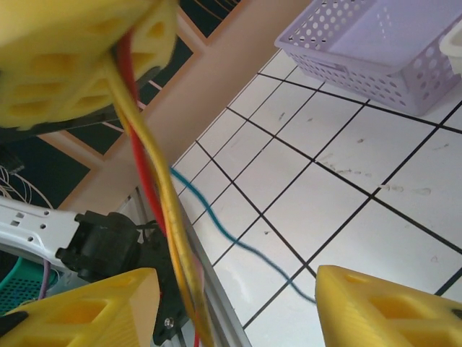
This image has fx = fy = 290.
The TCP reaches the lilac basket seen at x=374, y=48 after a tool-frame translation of 0.209 m right, 0.055 m up and 0.391 m forward.
